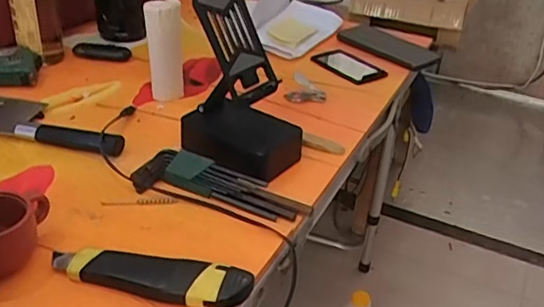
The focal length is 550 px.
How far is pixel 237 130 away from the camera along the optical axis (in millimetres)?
571

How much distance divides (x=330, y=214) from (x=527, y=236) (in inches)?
21.46

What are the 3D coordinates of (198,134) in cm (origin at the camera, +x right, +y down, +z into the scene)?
(-7.9, -2.1, 59.2)

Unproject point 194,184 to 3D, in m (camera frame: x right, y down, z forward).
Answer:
(-0.077, 0.031, 0.541)

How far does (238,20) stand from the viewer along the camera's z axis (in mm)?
551

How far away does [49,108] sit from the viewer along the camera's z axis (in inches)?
26.26

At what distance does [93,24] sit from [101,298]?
56.3 cm

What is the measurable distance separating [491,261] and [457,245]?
3.21 inches

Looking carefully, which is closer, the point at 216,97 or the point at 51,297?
the point at 51,297

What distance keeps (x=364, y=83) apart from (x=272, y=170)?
27.5cm

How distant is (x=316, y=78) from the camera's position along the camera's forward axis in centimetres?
77.2

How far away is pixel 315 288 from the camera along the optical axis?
1.243 metres

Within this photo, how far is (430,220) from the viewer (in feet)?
4.604

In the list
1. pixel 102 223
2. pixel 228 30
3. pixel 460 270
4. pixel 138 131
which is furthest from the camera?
pixel 460 270

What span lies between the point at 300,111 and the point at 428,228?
0.807 meters

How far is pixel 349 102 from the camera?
2.407ft

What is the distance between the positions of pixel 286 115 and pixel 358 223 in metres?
0.675

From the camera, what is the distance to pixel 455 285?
121.7cm

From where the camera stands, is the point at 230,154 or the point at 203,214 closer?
the point at 203,214

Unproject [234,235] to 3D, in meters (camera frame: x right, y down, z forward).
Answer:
(-0.034, 0.074, 0.495)

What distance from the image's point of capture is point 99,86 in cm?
72.7

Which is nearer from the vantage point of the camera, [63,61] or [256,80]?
[256,80]

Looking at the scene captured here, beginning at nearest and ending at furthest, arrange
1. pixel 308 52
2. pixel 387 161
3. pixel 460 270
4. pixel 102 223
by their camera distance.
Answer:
pixel 102 223 < pixel 308 52 < pixel 387 161 < pixel 460 270
